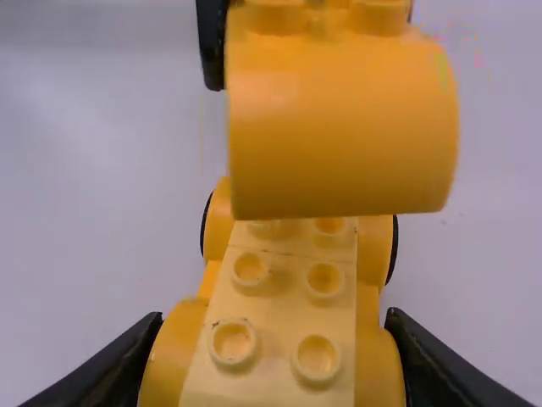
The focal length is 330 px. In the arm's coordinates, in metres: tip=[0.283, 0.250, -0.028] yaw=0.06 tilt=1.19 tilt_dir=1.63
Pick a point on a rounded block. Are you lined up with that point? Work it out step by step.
Rounded block: at (339, 127)
Where the gripper would land if lowered straight down: (274, 329)
Gap right in the image ≈ 0.008 m
Gap up in the image ≈ 0.002 m
Image right, in the arm's axes = (cos(yaw), sin(yaw)) = (cos(0.06), sin(0.06)) = (0.998, 0.060)
Image up, in the arm's axes = (-sin(yaw), cos(yaw)) = (-0.060, 0.998)
Move = gap right * image right + gap up * image up = 0.008 * (0.998, 0.060) + 0.002 * (-0.060, 0.998) = (0.008, 0.002) m
Goal = tip + move = (0.283, 0.250) + (0.008, 0.002) = (0.291, 0.252) m
Length of the move = sqrt(0.008^2 + 0.002^2) = 0.008 m
Lined up (within 0.02 m)? 0.008 < 0.02, so yes
